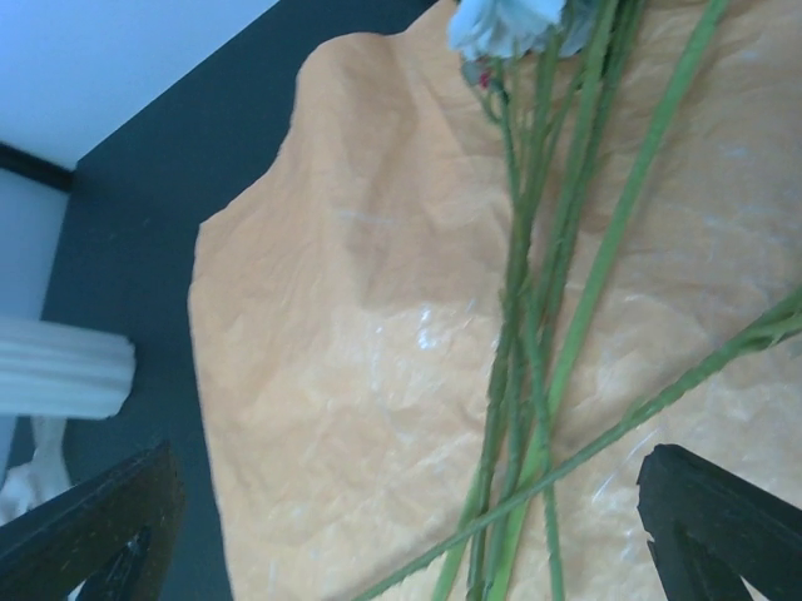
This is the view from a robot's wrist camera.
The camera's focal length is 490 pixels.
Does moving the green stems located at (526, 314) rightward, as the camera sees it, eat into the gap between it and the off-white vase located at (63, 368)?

No

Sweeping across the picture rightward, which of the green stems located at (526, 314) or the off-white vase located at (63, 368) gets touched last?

The green stems

